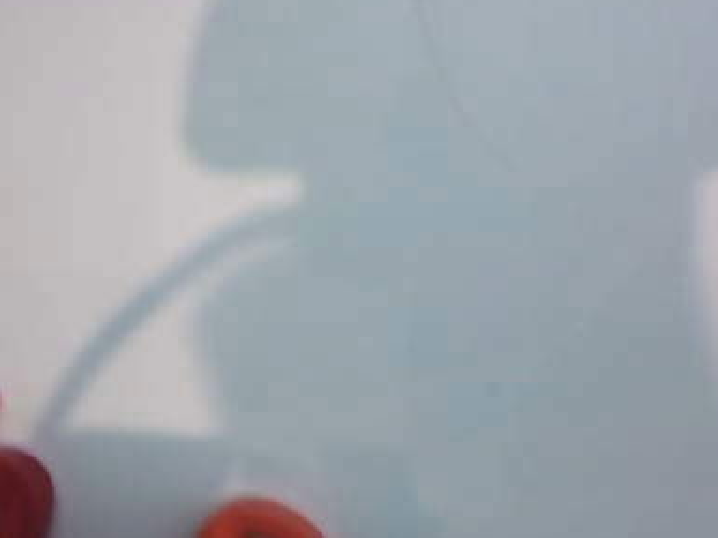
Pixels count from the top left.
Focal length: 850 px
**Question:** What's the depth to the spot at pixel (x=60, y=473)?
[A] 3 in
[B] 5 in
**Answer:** [B]

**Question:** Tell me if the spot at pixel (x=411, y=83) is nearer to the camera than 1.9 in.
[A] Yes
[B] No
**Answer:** [B]

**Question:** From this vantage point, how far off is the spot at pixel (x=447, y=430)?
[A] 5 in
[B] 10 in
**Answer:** [A]

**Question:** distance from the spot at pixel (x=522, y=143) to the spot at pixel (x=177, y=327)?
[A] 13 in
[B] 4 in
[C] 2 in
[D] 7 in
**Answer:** [C]

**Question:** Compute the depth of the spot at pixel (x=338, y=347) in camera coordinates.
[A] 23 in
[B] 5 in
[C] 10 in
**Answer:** [B]

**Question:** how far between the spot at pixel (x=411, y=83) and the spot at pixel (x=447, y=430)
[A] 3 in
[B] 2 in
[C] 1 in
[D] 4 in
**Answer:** [B]

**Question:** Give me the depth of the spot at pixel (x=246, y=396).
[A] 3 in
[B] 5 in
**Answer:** [B]

